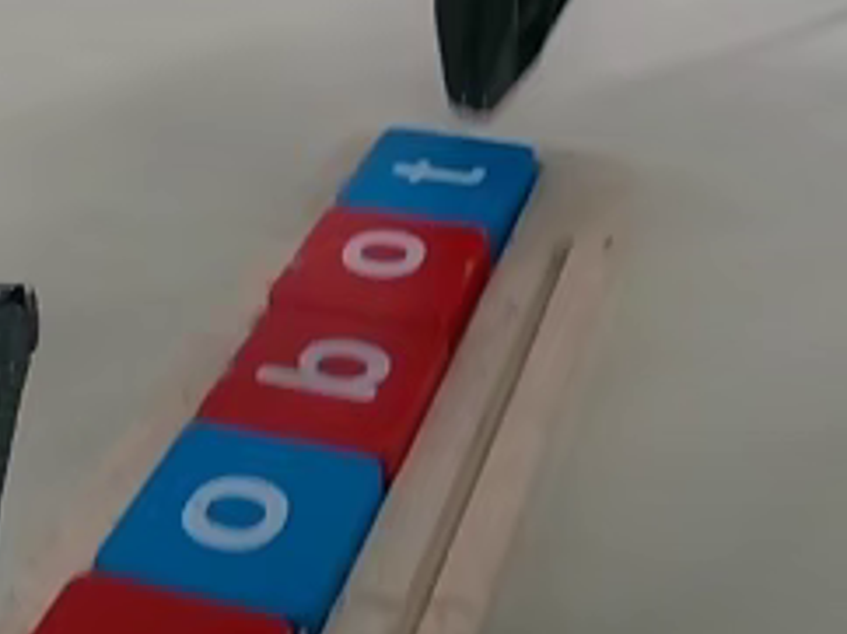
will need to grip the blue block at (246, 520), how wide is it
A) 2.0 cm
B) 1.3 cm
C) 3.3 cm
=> C
